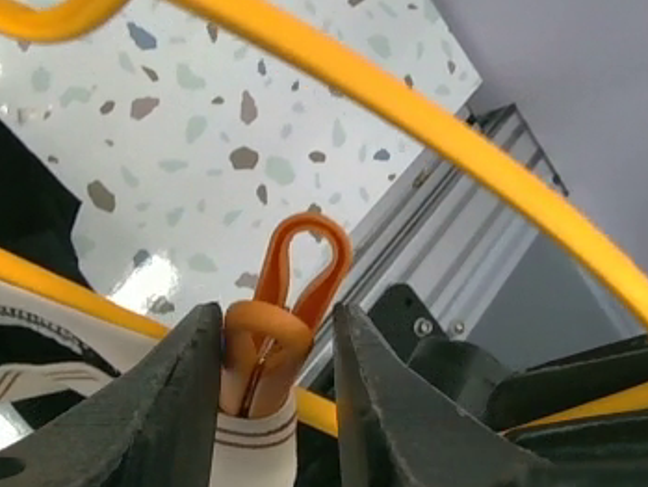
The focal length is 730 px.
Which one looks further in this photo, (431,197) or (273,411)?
(431,197)

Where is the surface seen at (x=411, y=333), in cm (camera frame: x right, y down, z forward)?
(6.3, 6.4, 52.6)

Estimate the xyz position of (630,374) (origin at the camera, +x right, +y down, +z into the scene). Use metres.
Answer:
(0.064, 0.027, 0.153)

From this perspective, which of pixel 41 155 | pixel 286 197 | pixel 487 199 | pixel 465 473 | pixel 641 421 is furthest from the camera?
pixel 487 199

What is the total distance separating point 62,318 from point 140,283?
25.4cm

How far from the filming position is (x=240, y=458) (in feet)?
0.57

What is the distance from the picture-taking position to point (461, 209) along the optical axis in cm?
57.8

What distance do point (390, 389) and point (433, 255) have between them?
463 mm

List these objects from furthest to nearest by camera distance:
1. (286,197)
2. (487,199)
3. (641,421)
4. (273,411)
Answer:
(487,199) > (286,197) > (273,411) > (641,421)

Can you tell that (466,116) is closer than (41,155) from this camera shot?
No

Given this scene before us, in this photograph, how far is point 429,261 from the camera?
0.55 metres

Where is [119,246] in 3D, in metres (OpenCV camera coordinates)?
(-0.119, 0.001, 0.422)

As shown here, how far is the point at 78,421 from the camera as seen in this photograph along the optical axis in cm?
9.1

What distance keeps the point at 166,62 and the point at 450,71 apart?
0.25 meters

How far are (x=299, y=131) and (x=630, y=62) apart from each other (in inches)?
9.70

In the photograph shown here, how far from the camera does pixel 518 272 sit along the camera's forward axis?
23.83 inches

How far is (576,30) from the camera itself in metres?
0.53

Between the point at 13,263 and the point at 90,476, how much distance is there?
0.12 m

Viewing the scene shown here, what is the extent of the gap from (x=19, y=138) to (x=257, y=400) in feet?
0.97

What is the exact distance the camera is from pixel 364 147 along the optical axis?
0.53 metres

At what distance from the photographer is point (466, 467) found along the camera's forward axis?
7.3 cm

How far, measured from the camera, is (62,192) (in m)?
0.40

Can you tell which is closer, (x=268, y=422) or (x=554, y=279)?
(x=268, y=422)
